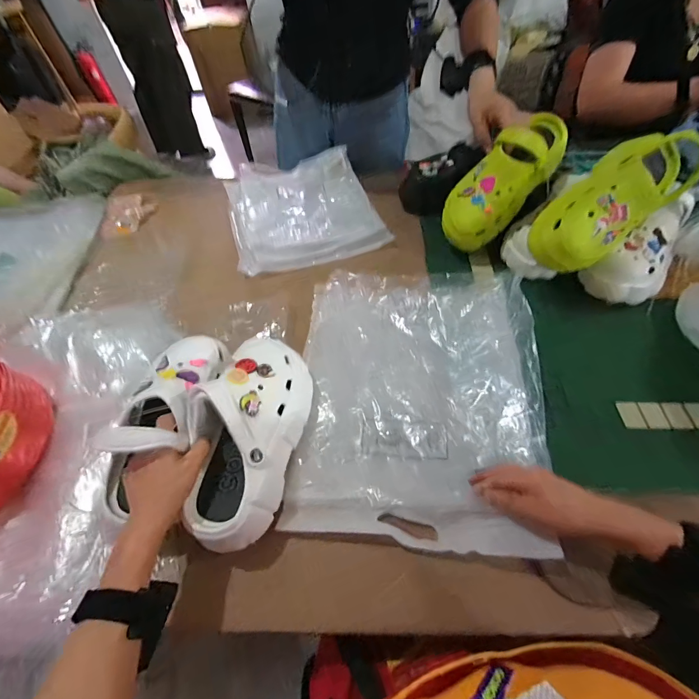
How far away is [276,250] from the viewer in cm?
75.5

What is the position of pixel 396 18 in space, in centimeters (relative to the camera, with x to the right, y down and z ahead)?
(10.8, -75.7, 81.2)

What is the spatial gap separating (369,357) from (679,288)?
0.596 m

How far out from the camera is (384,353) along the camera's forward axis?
0.597 m

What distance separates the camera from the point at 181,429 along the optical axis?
430mm

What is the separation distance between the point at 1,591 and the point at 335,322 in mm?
536

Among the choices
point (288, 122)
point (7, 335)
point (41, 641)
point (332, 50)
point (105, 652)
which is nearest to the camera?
point (105, 652)

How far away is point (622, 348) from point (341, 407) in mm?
540

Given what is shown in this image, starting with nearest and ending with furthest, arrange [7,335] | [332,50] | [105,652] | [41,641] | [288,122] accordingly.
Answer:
[105,652], [41,641], [7,335], [332,50], [288,122]

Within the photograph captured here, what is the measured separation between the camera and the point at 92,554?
0.417m

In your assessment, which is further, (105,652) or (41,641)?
(41,641)

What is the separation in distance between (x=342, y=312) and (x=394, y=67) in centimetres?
68.4

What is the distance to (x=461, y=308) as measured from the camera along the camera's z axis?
0.617 meters

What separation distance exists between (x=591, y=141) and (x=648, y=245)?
73.1 cm

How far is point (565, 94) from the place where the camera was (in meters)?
1.193

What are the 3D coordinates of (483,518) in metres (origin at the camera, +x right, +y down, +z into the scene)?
(0.159, 0.201, 0.421)

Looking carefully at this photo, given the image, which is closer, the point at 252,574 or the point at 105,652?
the point at 105,652

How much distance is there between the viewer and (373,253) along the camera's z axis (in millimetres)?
778

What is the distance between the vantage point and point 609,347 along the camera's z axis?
679 millimetres

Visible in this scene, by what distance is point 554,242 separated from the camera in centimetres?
53.9

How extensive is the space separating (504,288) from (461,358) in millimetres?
150

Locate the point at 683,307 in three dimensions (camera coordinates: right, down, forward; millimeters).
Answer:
(610, -76, 649)
